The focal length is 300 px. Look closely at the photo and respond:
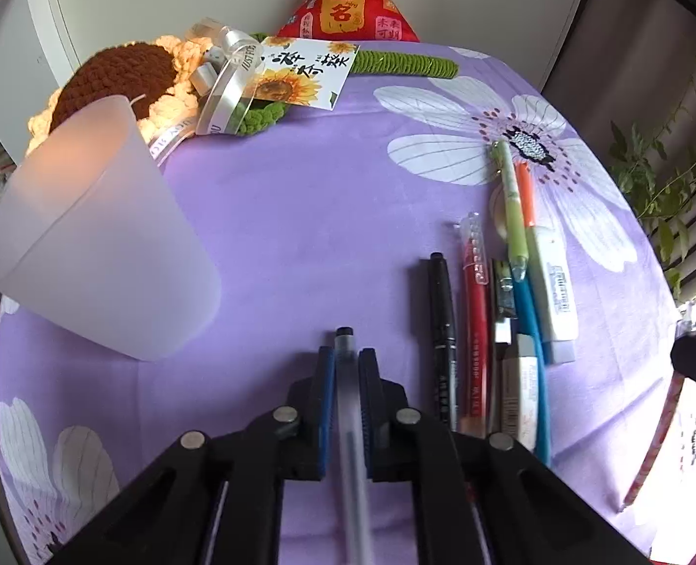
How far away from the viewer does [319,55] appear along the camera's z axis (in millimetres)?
199

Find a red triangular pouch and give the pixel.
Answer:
(344,5)

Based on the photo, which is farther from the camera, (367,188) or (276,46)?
(276,46)

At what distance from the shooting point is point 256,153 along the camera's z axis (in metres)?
0.181

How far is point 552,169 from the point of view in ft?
0.652

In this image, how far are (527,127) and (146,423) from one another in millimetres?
360

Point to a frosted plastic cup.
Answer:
(89, 235)

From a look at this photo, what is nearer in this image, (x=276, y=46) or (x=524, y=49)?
(x=276, y=46)

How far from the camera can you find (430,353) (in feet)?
0.433

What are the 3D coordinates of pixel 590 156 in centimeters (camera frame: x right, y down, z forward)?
(25.4, -13.2, 21.8)

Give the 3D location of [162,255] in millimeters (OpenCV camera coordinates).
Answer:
(-61, -9, 86)

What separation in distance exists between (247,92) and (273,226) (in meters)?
0.095

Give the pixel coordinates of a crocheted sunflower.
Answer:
(119,74)

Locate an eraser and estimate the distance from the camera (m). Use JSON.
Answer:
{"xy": [519, 393], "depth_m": 0.110}

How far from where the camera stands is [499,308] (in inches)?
5.26

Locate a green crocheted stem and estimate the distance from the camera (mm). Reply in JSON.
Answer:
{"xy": [403, 61], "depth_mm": 224}

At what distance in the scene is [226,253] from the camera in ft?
0.490

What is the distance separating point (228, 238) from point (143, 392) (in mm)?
93

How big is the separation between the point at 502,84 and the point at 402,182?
0.779 feet

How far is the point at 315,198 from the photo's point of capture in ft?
0.547

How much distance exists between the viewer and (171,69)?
168 millimetres

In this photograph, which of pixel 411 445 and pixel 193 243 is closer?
pixel 411 445

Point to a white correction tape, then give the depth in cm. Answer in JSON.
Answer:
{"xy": [554, 295], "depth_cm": 12.9}
